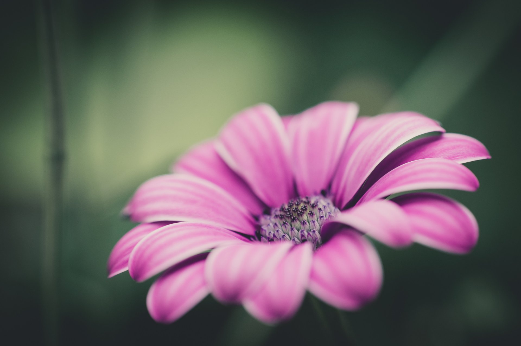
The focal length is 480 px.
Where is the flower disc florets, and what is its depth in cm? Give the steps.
Position in the image: (297, 221)
Endpoints: (258, 233), (337, 208)
Span in the image = sqrt((337 - 258)**2 + (233 - 208)**2) = 83 px
Real span ~ 1.4 cm
Depth = focal length * real span / span in the image = 480 * 1.4 / 83 = 8.1 cm
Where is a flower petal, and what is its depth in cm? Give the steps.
Position in the image: (188, 203)
Endpoints: (134, 195), (253, 218)
Span in the image = sqrt((253 - 134)**2 + (218 - 195)**2) = 121 px
Real span ~ 1.9 cm
Depth = focal length * real span / span in the image = 480 * 1.9 / 121 = 7.5 cm
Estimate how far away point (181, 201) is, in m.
0.073
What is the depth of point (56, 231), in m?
0.077
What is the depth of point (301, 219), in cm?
7.9
